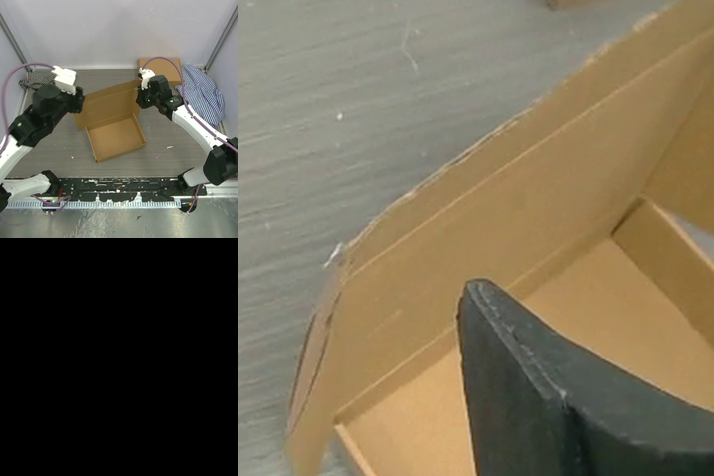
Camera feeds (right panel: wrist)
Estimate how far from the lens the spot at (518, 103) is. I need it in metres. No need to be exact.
about 0.63 m
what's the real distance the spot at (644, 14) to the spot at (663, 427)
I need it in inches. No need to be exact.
about 26 in
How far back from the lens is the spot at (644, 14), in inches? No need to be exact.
about 27 in
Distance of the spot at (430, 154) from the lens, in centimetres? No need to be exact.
about 60 cm
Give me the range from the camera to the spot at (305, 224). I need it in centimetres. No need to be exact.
about 55 cm
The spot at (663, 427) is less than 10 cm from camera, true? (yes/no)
yes
